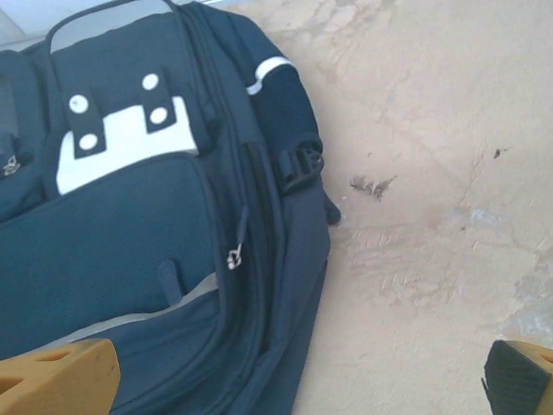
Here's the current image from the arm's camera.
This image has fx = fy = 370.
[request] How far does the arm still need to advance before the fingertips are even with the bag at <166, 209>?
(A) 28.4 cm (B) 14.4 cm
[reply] (B)
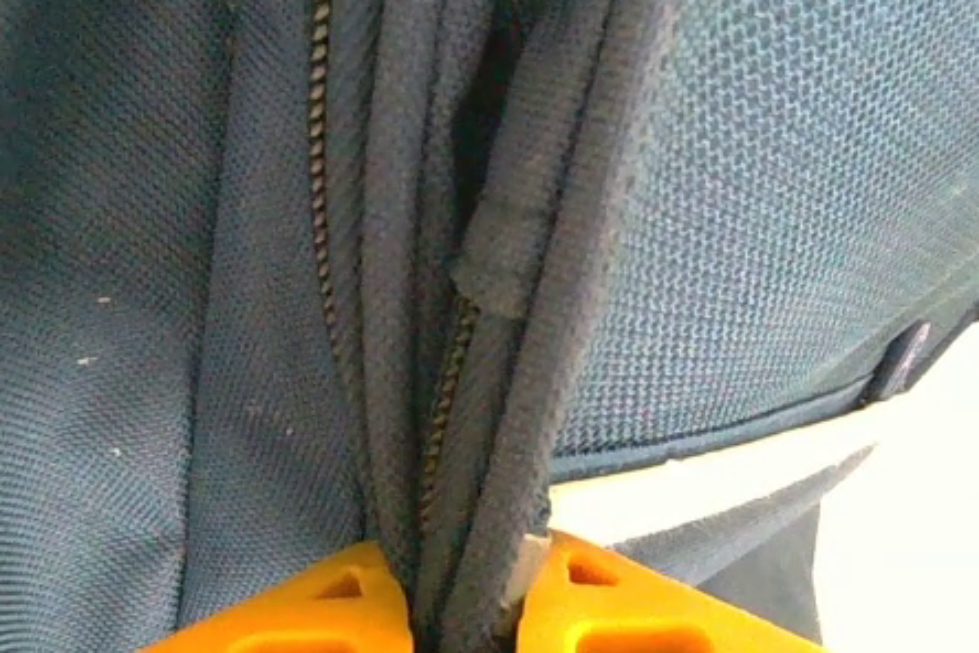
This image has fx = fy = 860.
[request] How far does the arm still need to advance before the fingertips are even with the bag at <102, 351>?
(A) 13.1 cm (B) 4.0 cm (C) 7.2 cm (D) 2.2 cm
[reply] (B)
